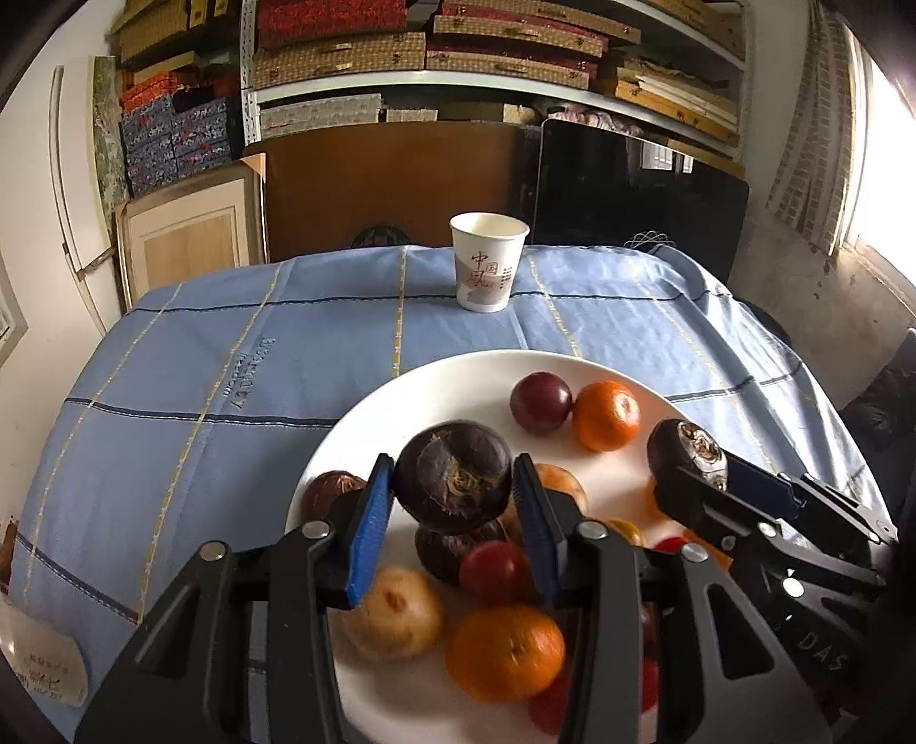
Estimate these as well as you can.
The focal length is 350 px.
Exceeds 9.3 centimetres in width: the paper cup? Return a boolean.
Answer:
false
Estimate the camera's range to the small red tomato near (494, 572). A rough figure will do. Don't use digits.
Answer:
twelve centimetres
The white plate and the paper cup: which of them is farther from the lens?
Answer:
the paper cup
